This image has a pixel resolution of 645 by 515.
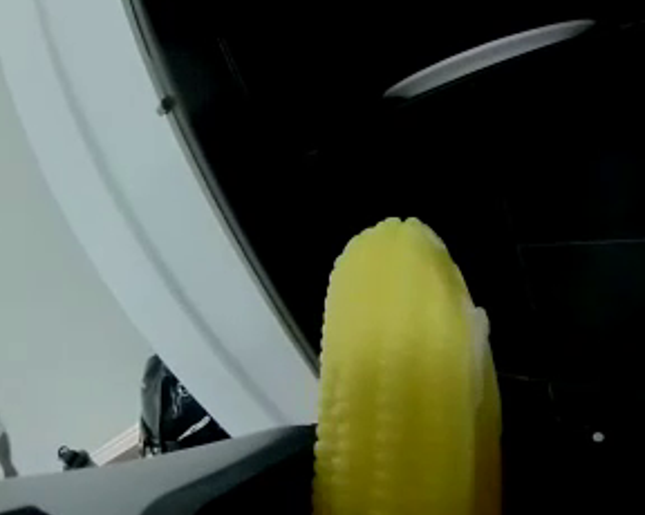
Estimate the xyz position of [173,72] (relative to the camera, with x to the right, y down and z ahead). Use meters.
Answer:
(-0.095, -0.110, 0.196)

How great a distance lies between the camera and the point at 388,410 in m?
0.07

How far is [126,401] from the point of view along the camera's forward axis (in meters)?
0.90

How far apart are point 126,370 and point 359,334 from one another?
39.86 inches

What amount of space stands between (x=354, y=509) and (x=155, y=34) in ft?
0.83

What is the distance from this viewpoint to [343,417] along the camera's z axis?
0.08 m

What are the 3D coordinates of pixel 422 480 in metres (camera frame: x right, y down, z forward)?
(0.019, 0.050, 0.064)

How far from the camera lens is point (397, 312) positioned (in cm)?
8.6

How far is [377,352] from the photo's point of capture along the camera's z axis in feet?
0.27

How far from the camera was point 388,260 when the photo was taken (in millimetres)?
97

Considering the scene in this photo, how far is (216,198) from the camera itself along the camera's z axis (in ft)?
0.72

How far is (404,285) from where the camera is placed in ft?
0.30

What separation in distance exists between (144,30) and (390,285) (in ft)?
0.72

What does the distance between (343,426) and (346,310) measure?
0.106ft

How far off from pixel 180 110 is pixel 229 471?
0.20 metres

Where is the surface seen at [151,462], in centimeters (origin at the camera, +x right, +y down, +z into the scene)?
(-3.8, 4.2, 6.6)

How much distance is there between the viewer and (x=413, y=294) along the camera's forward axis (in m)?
0.09

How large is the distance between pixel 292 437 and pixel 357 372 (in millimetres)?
24
